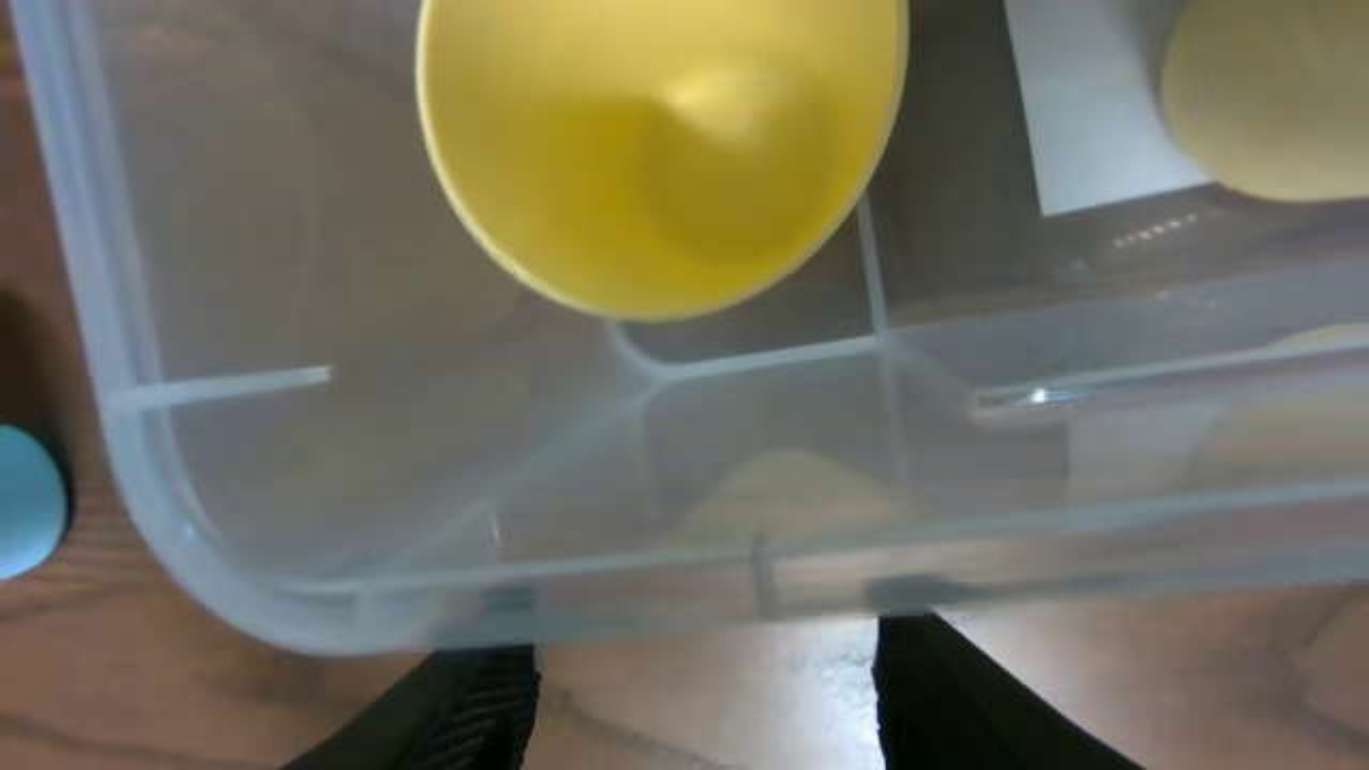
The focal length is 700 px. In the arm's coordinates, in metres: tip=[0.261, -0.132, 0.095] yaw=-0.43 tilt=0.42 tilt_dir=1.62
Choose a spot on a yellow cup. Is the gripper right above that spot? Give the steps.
Yellow cup: pixel (687, 191)
Spot straight below the gripper: (761, 474)
Offset right in the picture ≈ -0.017 m
Offset up in the picture ≈ 0.075 m
Picture right, in the arm's axes = (cos(yaw), sin(yaw)) = (cos(-0.43), sin(-0.43)) = (0.909, -0.417)
Picture up, in the arm's axes = (-sin(yaw), cos(yaw)) = (0.417, 0.909)
Move = offset right × picture right + offset up × picture up = -0.017 × (0.909, -0.417) + 0.075 × (0.417, 0.909) = (0.016, 0.075) m
Target = tip + move = (0.261, -0.132) + (0.016, 0.075) = (0.277, -0.057) m
Distance to move = √(0.016² + 0.075²) = 0.077 m
Lined up (within 0.02 m)? 0.077 ≥ 0.02, so no
